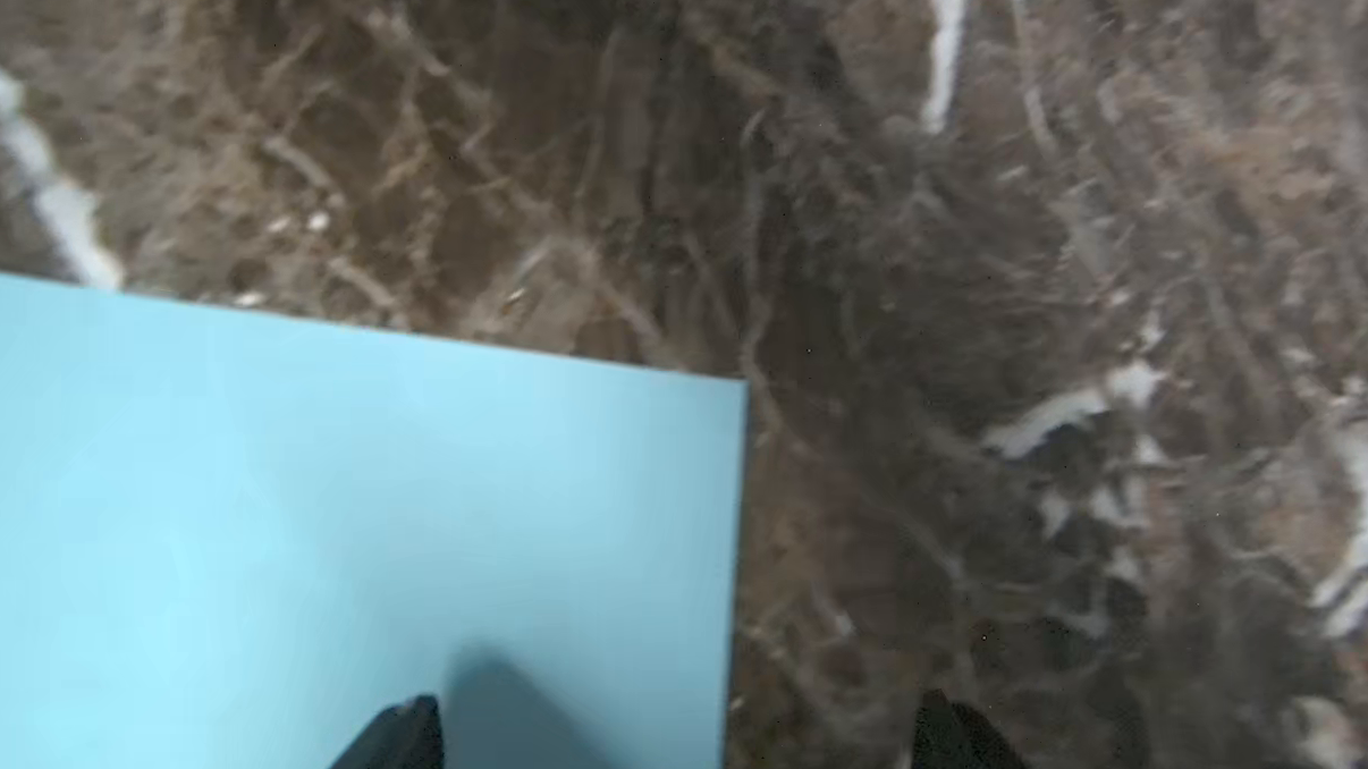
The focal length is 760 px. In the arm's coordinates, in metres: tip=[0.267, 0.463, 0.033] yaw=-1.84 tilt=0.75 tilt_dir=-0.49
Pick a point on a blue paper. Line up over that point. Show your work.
Blue paper: at (160, 532)
Where the gripper would land: (648, 704)
Offset right in the image ≈ -0.067 m
Offset up in the image ≈ 0.022 m
Image right, in the arm's axes = (cos(yaw), sin(yaw)) = (cos(-1.84), sin(-1.84)) = (-0.266, -0.964)
Image up, in the arm's axes = (-sin(yaw), cos(yaw)) = (0.964, -0.266)
Move = offset right × image right + offset up × image up = -0.067 × (-0.266, -0.964) + 0.022 × (0.964, -0.266) = (0.039, 0.059) m
Goal = tip + move = (0.267, 0.463) + (0.039, 0.059) = (0.306, 0.522) m
Length of the move = √(0.039² + 0.059²) = 0.071 m
Lined up already (within 0.02 m)? 0.071 ≥ 0.02, so no
